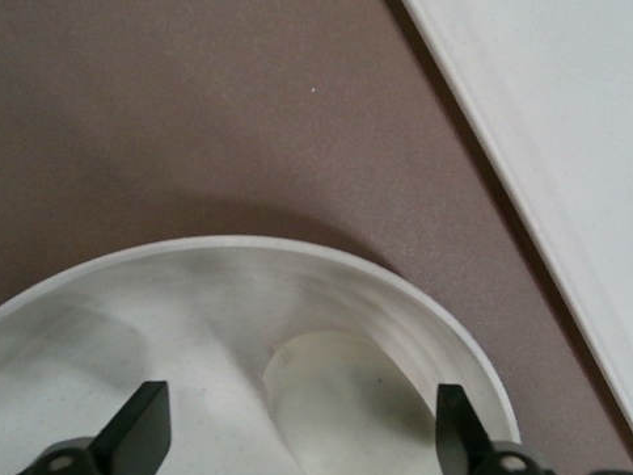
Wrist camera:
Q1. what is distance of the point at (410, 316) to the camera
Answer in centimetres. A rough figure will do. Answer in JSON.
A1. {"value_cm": 16}

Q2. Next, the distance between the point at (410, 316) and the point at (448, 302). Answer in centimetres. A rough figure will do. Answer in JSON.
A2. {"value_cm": 2}

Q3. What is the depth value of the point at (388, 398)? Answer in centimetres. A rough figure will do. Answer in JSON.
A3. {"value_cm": 17}

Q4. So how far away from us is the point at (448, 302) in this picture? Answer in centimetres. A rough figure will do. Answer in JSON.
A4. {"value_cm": 18}

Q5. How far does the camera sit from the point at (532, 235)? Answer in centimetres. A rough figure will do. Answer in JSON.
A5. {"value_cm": 17}

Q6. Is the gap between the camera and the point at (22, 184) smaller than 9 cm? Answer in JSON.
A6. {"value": false}

